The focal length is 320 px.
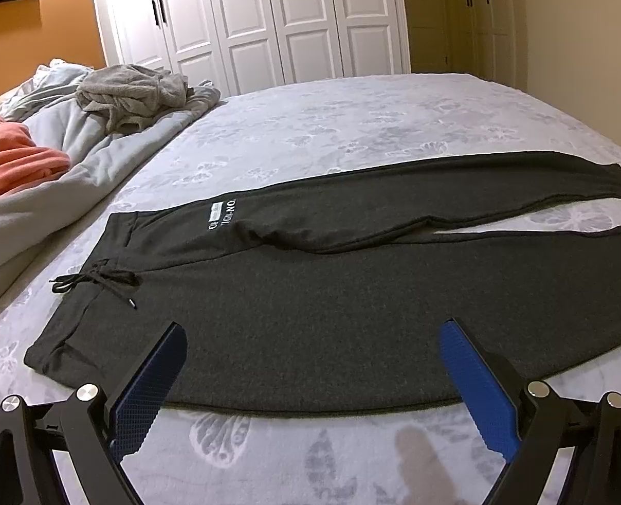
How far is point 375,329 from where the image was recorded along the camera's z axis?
0.246 meters

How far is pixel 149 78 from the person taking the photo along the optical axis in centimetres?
104.8

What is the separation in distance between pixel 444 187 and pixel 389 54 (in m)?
1.939

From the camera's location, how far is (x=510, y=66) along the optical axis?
2.272 metres

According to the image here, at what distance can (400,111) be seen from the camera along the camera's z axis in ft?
2.508

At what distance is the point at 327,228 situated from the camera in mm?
360

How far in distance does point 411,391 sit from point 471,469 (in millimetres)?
72

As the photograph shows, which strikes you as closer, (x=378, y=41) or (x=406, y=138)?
(x=406, y=138)

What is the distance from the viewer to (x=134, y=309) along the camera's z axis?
11.67 inches

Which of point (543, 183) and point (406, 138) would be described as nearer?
point (543, 183)

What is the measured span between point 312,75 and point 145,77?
1281 millimetres

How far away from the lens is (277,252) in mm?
344

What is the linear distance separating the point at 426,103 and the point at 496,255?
0.698 m

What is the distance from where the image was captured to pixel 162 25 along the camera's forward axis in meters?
1.734

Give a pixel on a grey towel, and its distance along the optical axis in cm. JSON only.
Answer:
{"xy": [133, 93], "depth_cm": 98.0}

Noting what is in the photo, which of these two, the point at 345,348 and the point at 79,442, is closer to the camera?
the point at 79,442

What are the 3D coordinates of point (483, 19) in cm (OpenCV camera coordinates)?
(193.5, -256.6, 242.4)

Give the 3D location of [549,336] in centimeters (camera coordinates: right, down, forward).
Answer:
(19.2, 7.1, 19.7)
